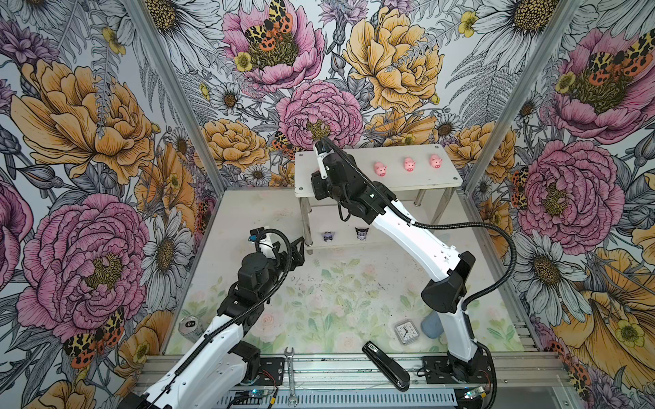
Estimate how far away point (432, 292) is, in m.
0.535
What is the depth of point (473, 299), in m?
0.544
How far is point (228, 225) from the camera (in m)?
1.080
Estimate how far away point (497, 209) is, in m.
1.075
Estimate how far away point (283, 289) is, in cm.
91.3
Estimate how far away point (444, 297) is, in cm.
51.5
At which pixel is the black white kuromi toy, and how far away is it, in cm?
(361, 234), 93.8 cm
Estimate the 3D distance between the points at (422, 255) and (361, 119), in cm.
66.5
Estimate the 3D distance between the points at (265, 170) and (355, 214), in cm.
75.6
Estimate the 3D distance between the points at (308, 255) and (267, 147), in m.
0.482
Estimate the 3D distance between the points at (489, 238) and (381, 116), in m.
0.700
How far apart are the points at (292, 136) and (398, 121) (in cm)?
42.7
